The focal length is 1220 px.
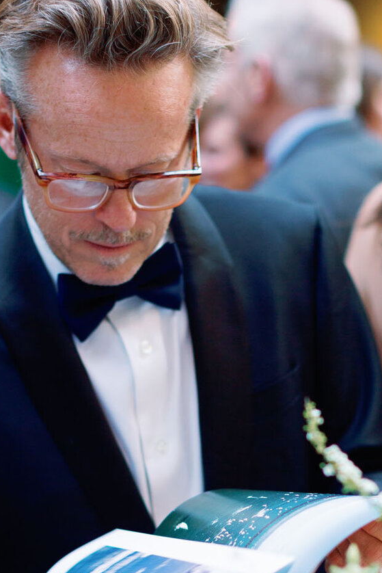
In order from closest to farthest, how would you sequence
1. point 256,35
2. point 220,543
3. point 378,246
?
1. point 220,543
2. point 378,246
3. point 256,35

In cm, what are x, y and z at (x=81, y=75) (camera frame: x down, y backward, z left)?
(-24, -144, 12)

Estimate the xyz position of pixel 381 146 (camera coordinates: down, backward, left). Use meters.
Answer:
(-0.38, -3.39, -0.52)

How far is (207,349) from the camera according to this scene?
1668 millimetres

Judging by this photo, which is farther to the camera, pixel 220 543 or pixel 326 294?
pixel 326 294

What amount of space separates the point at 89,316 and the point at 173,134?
267mm

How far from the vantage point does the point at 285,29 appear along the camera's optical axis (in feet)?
11.1

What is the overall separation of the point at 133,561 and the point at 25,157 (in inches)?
22.7

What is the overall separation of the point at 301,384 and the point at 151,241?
351 mm

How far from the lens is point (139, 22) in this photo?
1.44 m

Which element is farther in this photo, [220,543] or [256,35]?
[256,35]

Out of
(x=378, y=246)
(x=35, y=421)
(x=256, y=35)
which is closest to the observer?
(x=35, y=421)

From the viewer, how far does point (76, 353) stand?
1589 mm

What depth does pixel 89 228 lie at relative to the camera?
59.4 inches

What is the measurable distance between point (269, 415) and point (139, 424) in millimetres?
192

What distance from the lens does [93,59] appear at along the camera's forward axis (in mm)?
1429

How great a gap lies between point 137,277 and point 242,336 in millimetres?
183

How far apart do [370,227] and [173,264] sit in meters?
0.61

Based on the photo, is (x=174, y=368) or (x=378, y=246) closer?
(x=174, y=368)

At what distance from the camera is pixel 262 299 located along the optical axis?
175 cm

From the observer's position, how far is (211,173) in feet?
15.4

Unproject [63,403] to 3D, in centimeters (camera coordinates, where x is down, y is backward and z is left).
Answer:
(15, -157, 16)

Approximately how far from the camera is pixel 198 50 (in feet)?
5.08
